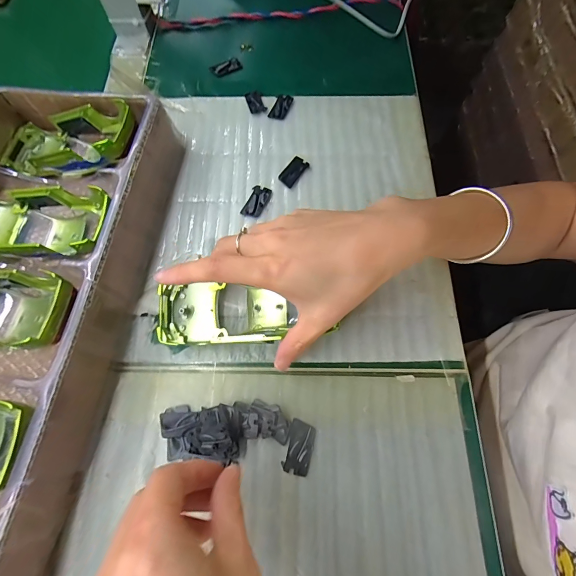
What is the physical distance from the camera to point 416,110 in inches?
13.26

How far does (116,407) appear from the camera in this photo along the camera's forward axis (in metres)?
0.242

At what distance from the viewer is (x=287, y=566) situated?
20.6 centimetres

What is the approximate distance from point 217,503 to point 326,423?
0.098 meters

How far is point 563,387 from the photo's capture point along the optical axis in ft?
0.715

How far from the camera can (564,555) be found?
0.174 meters

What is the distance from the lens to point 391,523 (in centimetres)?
21.1

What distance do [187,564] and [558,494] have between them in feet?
0.653

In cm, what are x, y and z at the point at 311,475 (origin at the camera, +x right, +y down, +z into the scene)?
(1.6, 12.7, 22.3)

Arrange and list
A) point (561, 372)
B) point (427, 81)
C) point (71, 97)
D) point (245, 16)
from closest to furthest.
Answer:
point (561, 372) → point (71, 97) → point (245, 16) → point (427, 81)

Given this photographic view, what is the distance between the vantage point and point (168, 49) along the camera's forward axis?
40.3cm

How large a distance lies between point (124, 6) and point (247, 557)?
0.501 meters

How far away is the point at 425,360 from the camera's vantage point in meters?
0.249

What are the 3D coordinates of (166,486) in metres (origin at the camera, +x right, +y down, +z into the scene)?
(-0.054, 0.089, 0.147)

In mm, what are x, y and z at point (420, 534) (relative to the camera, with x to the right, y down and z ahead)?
(85, 159, 211)

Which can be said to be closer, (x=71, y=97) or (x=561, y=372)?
(x=561, y=372)

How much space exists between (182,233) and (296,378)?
15.9 centimetres

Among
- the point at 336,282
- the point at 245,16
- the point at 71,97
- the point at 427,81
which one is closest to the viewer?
the point at 336,282

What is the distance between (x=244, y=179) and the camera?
0.998ft

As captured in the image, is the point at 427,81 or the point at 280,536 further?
the point at 427,81

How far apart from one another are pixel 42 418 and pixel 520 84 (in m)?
0.845

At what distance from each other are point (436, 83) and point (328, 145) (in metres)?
1.205

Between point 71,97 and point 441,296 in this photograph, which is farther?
point 71,97
